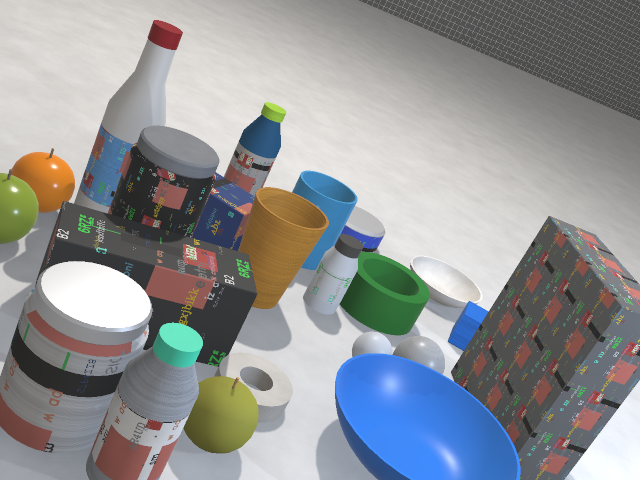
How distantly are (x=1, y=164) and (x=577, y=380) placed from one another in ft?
2.119

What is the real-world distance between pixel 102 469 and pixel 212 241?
374mm

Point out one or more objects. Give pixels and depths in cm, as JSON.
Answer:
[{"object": "jar", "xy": [71, 355], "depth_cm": 49.8}]

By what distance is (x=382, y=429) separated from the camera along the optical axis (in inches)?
28.77

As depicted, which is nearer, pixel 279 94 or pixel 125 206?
pixel 125 206

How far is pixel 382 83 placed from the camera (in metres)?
2.198

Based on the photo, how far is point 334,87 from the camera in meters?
1.895

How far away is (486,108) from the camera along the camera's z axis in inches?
102.20

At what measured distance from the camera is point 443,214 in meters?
1.395

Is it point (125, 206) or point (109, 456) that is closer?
point (109, 456)

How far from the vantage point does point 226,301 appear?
0.677 m

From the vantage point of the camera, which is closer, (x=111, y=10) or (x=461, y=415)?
(x=461, y=415)

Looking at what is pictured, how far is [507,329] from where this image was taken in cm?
80.9

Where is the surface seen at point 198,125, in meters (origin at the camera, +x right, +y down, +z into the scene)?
(-0.196, -0.185, 1.246)

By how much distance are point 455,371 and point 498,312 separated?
0.093 metres

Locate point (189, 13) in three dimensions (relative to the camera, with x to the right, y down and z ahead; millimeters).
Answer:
(-324, -562, 1912)

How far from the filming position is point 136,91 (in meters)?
0.756

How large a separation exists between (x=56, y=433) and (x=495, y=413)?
437mm
